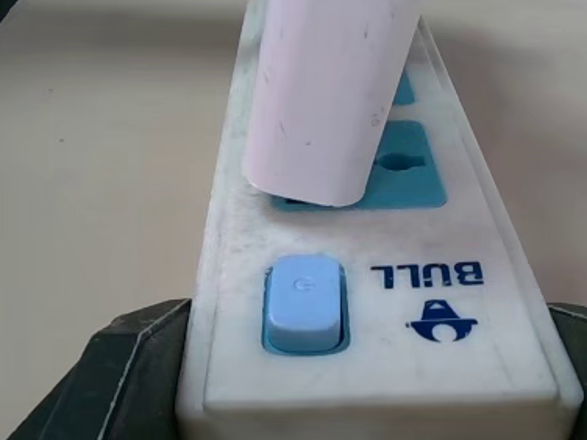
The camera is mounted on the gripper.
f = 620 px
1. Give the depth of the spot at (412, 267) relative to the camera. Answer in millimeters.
97 millimeters
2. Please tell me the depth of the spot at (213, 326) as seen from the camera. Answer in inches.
3.6 inches
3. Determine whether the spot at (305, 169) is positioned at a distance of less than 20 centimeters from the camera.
yes
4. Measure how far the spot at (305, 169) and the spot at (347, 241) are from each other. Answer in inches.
0.5 inches
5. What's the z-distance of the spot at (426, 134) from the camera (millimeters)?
128 millimeters
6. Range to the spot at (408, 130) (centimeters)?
12.9 centimeters
